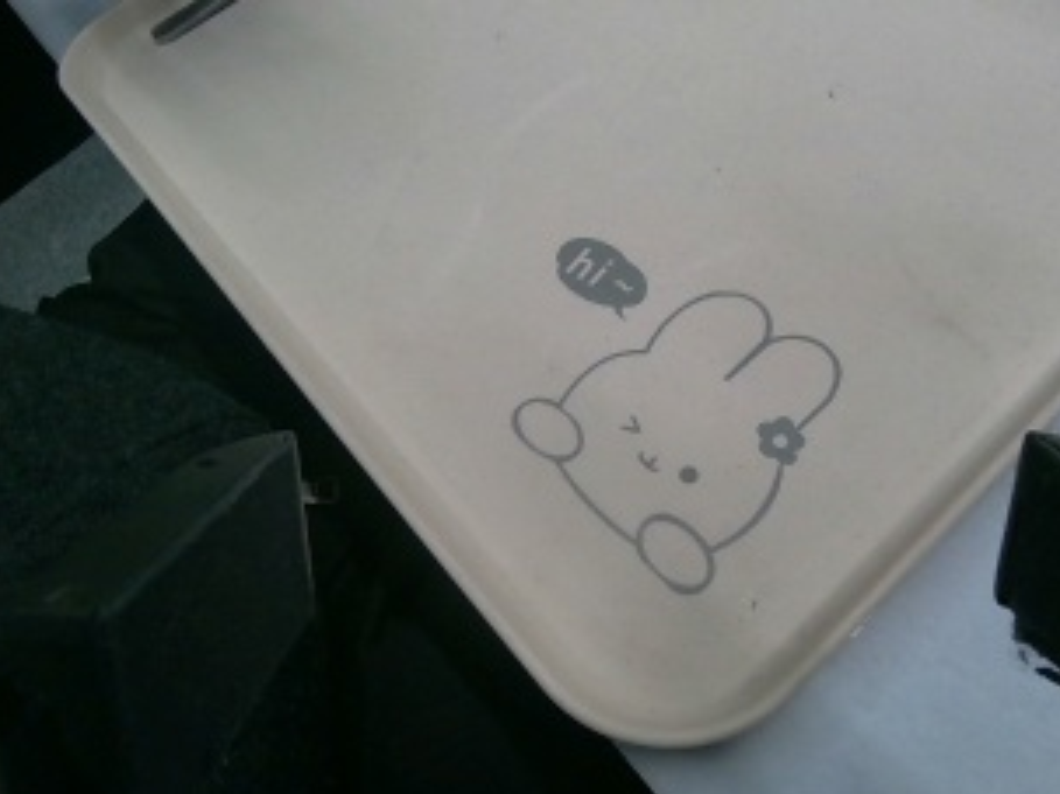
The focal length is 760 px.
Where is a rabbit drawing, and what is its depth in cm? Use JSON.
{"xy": [676, 435], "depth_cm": 19.2}
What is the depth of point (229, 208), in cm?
26.6
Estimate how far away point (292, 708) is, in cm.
18.8
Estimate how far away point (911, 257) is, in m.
0.20
